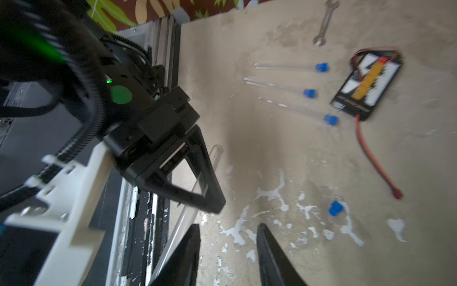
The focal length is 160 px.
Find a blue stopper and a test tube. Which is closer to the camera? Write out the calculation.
Blue stopper: pixel (337, 207), depth ≈ 25.5 cm
Test tube: pixel (330, 119), depth ≈ 30.4 cm
Depths: 25.5 < 30.4
Closer to the camera: blue stopper
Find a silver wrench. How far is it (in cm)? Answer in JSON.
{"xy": [319, 41], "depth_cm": 38.1}
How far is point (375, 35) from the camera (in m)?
0.360
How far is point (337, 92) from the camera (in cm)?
31.5
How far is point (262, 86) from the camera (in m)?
0.372
